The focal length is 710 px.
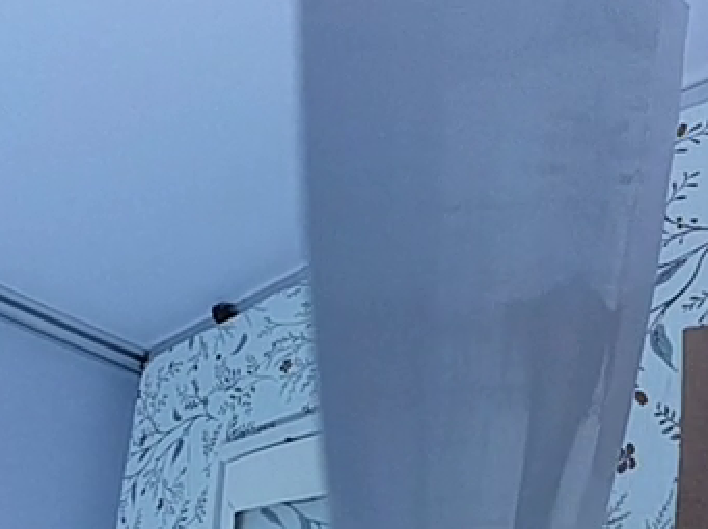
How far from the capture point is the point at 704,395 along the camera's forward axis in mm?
349

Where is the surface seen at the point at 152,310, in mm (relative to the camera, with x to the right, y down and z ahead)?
(-237, 50, 812)

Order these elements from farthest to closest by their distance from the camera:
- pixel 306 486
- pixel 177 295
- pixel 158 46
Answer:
1. pixel 177 295
2. pixel 306 486
3. pixel 158 46

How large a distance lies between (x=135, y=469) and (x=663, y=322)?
614mm

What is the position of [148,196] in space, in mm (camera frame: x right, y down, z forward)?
(-188, -65, 630)

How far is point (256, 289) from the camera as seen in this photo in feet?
2.439

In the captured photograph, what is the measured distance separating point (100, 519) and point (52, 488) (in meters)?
0.072

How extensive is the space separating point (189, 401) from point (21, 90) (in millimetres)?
376

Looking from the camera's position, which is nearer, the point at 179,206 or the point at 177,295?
the point at 179,206

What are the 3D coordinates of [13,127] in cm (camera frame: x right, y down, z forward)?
(-29.3, -12.3, 55.9)

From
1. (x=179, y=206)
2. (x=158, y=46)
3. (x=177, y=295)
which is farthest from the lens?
(x=177, y=295)

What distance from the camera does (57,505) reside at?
76.7 centimetres

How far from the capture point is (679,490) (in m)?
0.334

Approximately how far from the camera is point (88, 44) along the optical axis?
1.578 feet

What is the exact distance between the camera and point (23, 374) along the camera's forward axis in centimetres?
80.5

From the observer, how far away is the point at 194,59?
48.9 centimetres

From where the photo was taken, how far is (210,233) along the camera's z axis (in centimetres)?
66.9

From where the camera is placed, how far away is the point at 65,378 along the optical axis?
843 mm

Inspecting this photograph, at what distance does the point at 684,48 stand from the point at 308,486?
1.419ft

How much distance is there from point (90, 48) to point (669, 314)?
0.435 m

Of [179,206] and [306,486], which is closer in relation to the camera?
[306,486]

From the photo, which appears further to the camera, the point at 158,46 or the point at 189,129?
the point at 189,129

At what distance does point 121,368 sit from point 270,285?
310mm
